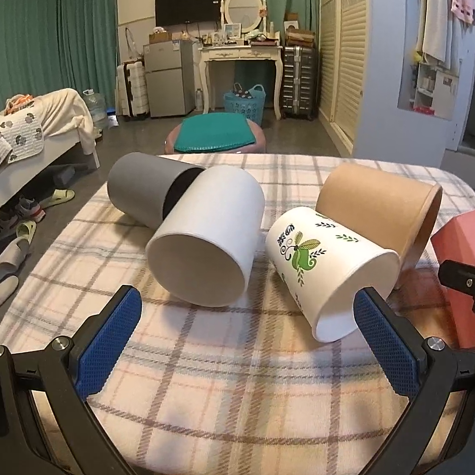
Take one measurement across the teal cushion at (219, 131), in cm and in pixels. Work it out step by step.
Real size ≈ 18.1 cm
Opposite edges: (178, 133), (250, 130)
Size in pixels = √((250 - 178)² + (133 - 130)²) = 72 px
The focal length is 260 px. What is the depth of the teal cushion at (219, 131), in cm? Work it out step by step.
Depth = focal length × real size / size in pixels = 260 × 18.1 / 72 = 65.4 cm
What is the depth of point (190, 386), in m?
0.132
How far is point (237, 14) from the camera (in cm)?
201.8
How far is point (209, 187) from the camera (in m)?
0.188
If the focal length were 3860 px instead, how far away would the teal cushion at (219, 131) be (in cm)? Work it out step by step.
Depth = focal length × real size / size in pixels = 3860 × 18.1 / 72 = 970.4 cm
